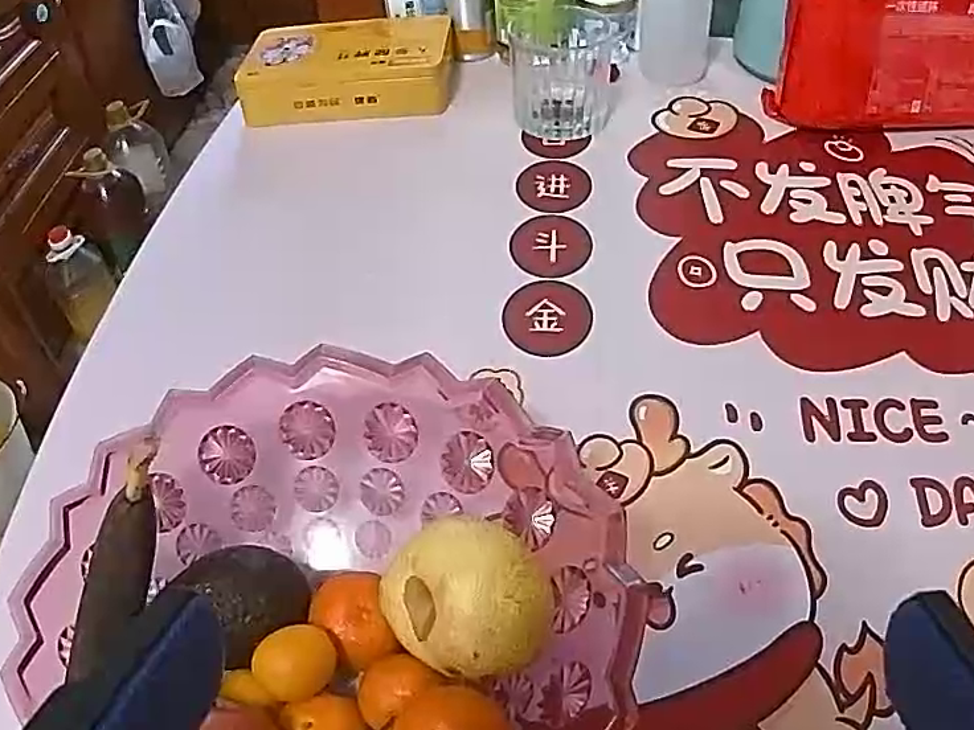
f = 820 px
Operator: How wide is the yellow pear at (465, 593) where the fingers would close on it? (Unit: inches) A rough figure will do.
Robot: 3 inches
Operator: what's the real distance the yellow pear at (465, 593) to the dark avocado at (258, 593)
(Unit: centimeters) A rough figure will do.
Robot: 10 centimeters
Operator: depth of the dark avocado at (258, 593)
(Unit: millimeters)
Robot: 331 millimeters
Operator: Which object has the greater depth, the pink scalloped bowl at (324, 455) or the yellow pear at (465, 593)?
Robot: The pink scalloped bowl
